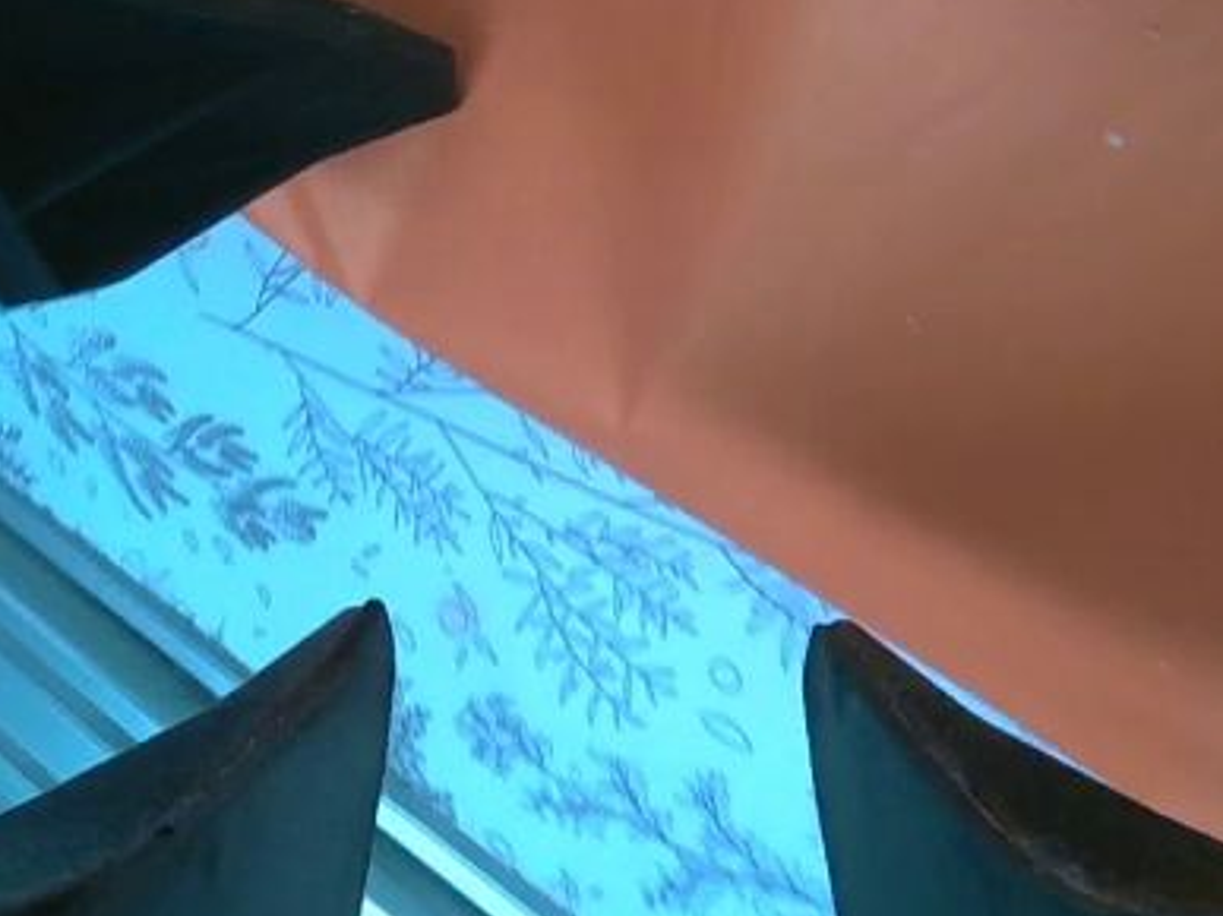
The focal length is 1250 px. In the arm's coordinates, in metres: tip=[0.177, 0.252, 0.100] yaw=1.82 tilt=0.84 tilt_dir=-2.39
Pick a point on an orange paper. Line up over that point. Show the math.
Orange paper: at (1034, 165)
Spot straight below the gripper: (829, 524)
Gap right in the picture ≈ 0.033 m
Gap up in the picture ≈ 0.062 m
Picture right, in the arm's axes = (cos(yaw), sin(yaw)) = (cos(1.82), sin(1.82)) = (-0.247, 0.969)
Picture up, in the arm's axes = (-sin(yaw), cos(yaw)) = (-0.969, -0.247)
Move = gap right × picture right + gap up × picture up = 0.033 × (-0.247, 0.969) + 0.062 × (-0.969, -0.247) = (-0.068, 0.017) m
Goal = tip + move = (0.177, 0.252) + (-0.068, 0.017) = (0.109, 0.269) m
Length of the move = √((-0.068)² + 0.017²) = 0.070 m
Already lined up (within 0.02 m)? 0.070 ≥ 0.02, so no
